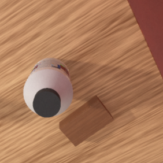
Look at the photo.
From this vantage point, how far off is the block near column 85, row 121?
35.3 centimetres
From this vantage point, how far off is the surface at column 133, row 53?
36.1 centimetres
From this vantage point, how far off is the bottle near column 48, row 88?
24.5 centimetres
